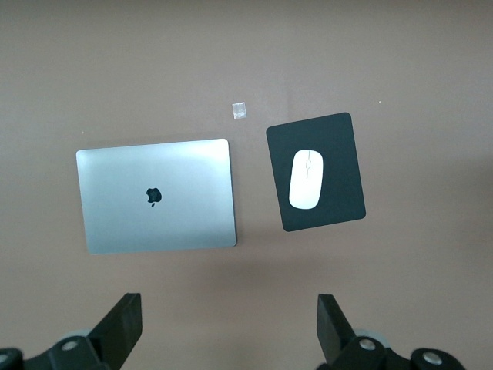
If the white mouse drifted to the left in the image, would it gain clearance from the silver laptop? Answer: no
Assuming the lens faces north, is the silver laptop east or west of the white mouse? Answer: west
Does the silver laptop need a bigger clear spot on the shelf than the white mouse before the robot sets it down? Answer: yes
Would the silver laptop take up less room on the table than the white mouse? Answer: no
